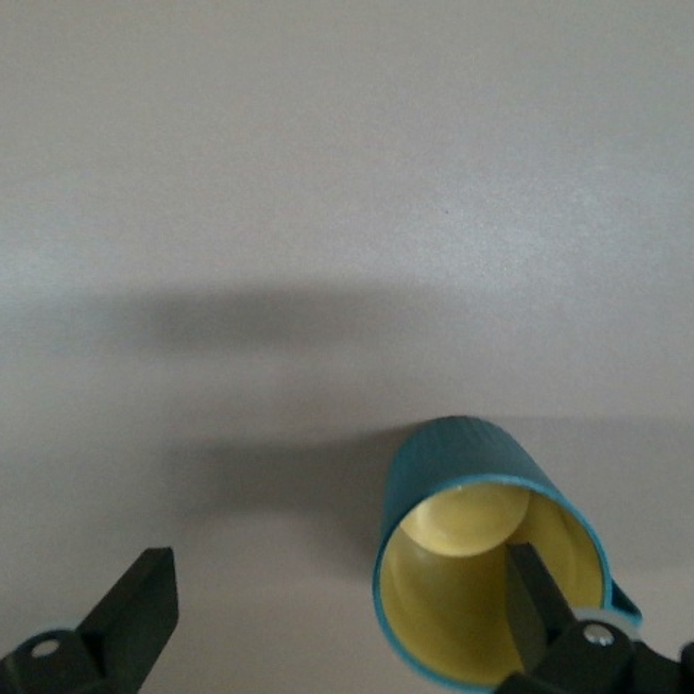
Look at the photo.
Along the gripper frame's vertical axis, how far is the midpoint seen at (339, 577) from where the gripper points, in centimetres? Down 7.2 cm.
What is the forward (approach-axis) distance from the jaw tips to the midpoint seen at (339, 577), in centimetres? 11.6 cm.
